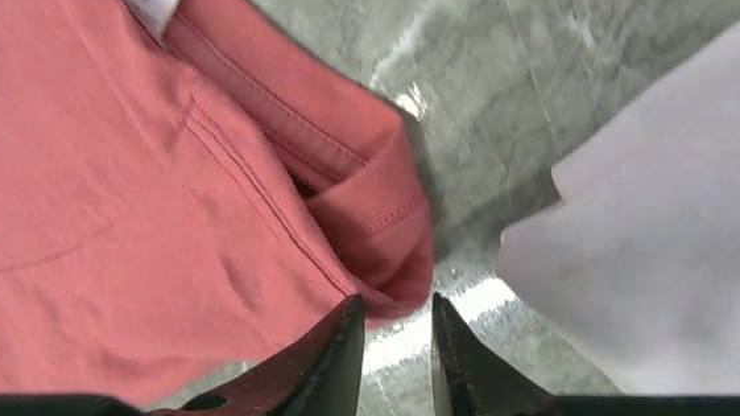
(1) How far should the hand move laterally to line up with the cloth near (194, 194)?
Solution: 2.7 inches left
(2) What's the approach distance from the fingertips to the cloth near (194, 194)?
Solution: 1.7 inches
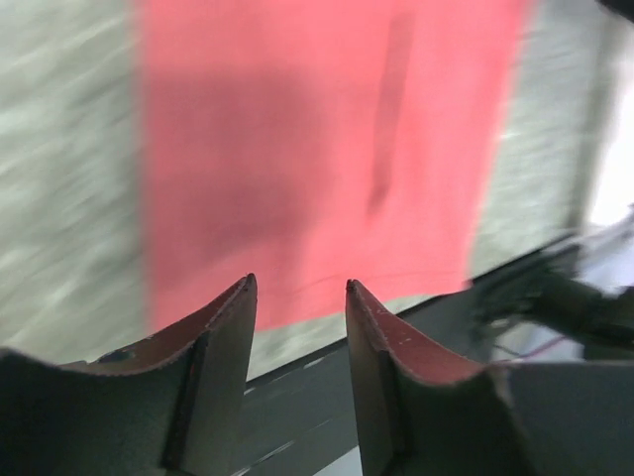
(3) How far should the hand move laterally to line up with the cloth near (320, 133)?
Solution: 0.3 inches right
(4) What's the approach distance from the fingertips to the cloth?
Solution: 4.0 inches
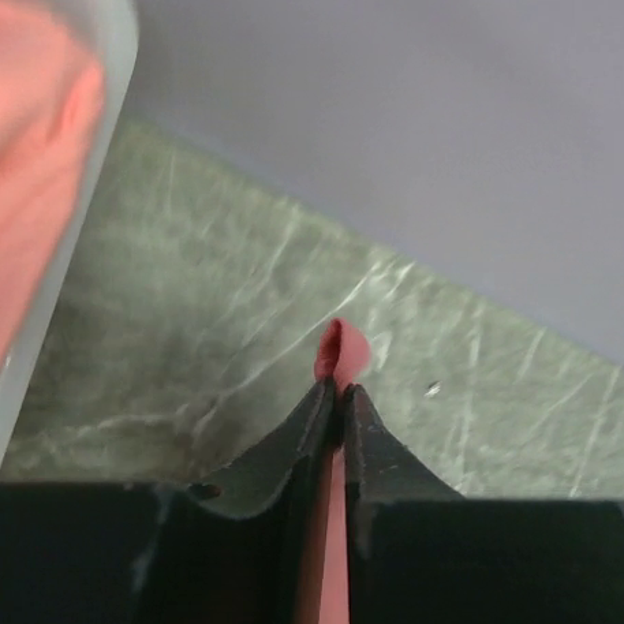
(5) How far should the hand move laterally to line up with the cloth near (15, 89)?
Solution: 4.0 inches left
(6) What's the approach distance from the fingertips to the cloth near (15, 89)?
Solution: 3.1 inches
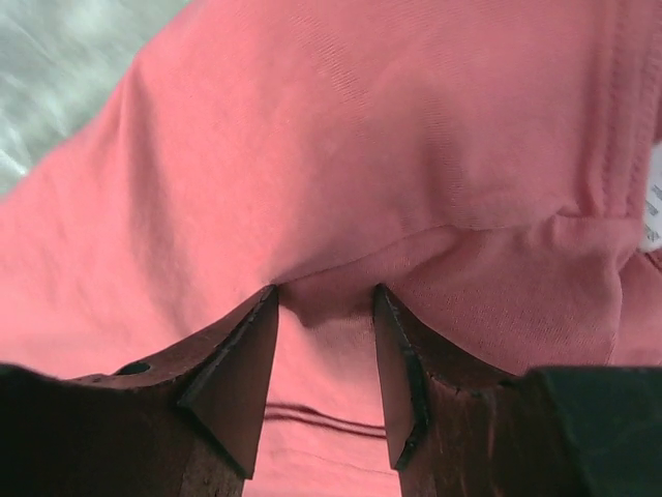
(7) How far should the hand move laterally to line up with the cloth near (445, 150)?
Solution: 1.4 inches right
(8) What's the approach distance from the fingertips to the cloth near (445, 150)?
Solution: 0.6 inches
